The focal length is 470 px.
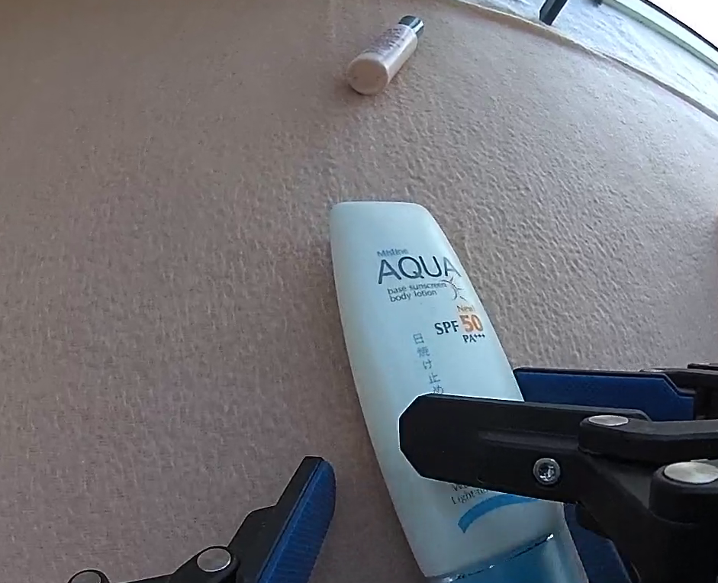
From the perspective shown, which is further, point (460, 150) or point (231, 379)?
point (460, 150)

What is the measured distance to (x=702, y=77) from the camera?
45.8cm

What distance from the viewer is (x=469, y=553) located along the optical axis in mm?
93

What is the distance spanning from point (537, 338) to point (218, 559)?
0.139m

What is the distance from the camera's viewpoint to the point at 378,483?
0.130 meters

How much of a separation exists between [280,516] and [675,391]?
0.343 feet

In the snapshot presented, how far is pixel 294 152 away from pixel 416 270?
0.081m

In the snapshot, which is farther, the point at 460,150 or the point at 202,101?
the point at 460,150

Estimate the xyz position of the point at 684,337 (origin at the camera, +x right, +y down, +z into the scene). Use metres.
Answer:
(0.162, 0.020, 0.194)

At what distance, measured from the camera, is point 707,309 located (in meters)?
0.211

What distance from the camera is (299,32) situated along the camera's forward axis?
0.230 metres

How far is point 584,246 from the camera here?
20.3cm

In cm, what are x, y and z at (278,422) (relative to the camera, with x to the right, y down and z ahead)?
(-2.4, 3.7, 13.3)

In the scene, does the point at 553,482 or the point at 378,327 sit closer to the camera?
the point at 553,482

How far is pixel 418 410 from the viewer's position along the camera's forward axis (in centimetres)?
9.6

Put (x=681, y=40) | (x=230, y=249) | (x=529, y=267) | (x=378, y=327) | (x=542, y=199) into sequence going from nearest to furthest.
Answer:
(x=378, y=327)
(x=230, y=249)
(x=529, y=267)
(x=542, y=199)
(x=681, y=40)

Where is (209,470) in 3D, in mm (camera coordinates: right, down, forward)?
(-44, 48, 121)

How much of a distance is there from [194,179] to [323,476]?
0.384 feet

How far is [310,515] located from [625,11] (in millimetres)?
650

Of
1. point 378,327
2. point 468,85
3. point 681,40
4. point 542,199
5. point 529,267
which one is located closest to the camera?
point 378,327

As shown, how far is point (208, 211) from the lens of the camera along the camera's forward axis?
161mm

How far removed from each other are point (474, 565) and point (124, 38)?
0.272 m

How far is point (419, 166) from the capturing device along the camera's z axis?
19.8 centimetres
